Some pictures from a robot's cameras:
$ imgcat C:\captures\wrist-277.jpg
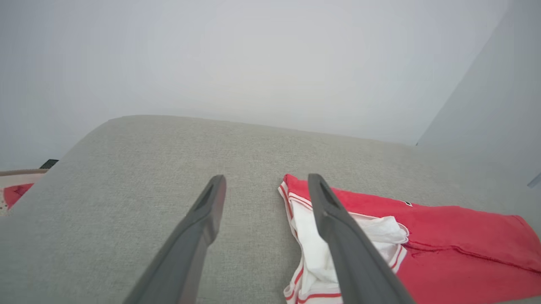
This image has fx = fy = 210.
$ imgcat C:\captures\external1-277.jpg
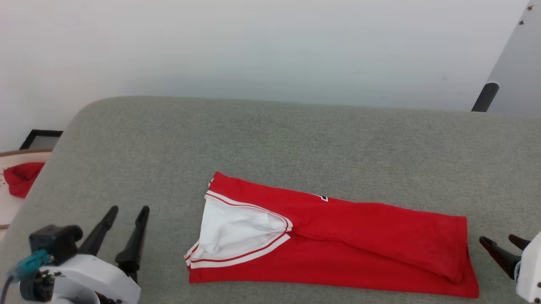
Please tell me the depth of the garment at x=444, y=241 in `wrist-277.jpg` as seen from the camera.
Approximately 277 millimeters.
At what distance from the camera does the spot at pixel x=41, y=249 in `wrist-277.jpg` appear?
The camera is 208 millimeters from the spot at pixel x=41, y=249 in `wrist-277.jpg`.
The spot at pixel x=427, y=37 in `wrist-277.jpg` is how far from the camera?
Looks like 569 millimeters.
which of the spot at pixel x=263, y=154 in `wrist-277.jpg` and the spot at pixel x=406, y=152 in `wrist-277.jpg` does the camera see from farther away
The spot at pixel x=406, y=152 in `wrist-277.jpg`, it's more distant.
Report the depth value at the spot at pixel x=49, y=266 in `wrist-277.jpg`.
That's 197 millimeters.
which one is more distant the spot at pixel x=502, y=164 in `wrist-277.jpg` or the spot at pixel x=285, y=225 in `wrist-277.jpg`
The spot at pixel x=502, y=164 in `wrist-277.jpg`, I'd say.
